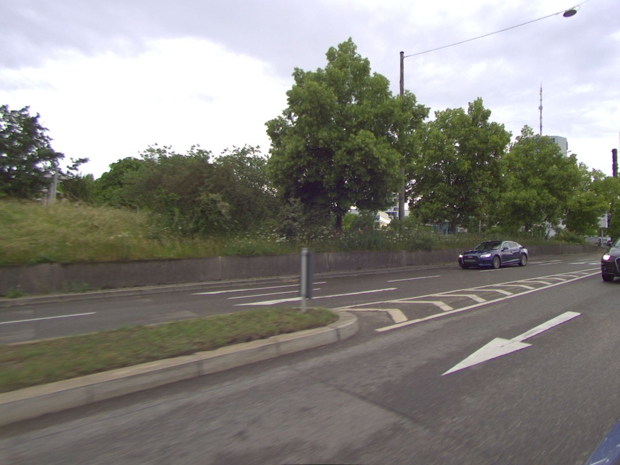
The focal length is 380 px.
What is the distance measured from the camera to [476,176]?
23.8 meters

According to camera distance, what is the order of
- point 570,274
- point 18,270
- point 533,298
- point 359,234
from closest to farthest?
point 533,298 → point 18,270 → point 570,274 → point 359,234

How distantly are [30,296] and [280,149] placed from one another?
37.6 feet

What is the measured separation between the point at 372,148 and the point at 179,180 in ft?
26.5

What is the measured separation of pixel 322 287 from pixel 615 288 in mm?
8071

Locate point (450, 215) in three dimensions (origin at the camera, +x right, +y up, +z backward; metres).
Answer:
(9.06, 1.07, -24.44)

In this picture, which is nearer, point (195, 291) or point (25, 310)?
point (25, 310)

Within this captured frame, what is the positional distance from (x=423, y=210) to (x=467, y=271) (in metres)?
9.17

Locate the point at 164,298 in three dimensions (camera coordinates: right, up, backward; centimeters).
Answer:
(-384, -168, -1037)

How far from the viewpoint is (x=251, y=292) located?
11.0m

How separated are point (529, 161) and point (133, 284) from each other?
1217 inches

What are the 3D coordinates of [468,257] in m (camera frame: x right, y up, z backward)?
(7.74, -1.19, -18.49)

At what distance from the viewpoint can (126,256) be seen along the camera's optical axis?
41.3 feet

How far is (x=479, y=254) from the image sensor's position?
18.3 meters

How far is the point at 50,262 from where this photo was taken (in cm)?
1129

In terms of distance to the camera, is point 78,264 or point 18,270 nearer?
point 18,270

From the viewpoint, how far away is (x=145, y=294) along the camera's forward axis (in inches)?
455

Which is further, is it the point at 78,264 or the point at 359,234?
the point at 359,234

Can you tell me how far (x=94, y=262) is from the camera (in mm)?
11864

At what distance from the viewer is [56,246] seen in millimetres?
11843

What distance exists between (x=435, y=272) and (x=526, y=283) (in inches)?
200

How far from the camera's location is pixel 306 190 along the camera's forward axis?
19751 mm

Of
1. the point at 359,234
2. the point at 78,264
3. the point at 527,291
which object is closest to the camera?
the point at 527,291
